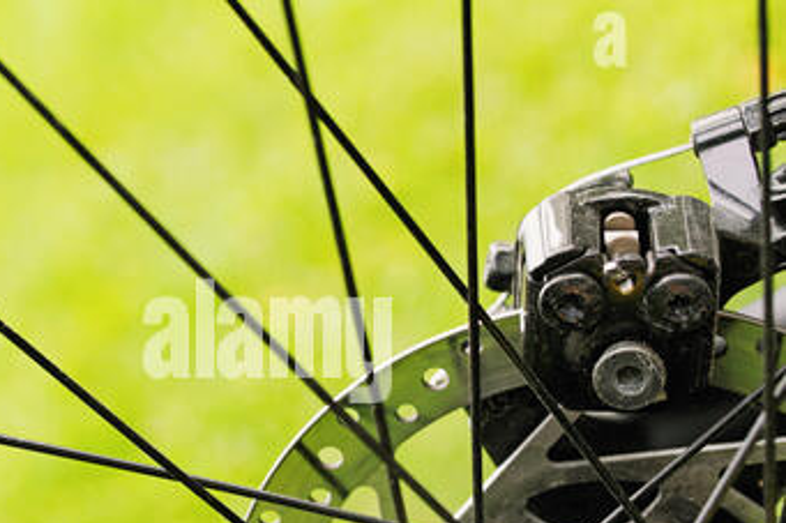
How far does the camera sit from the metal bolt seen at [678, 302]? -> 62.1 centimetres
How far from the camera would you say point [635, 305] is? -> 62.5 centimetres
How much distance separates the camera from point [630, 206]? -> 63.1 centimetres
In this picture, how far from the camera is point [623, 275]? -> 62.0 centimetres
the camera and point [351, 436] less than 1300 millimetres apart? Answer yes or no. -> yes
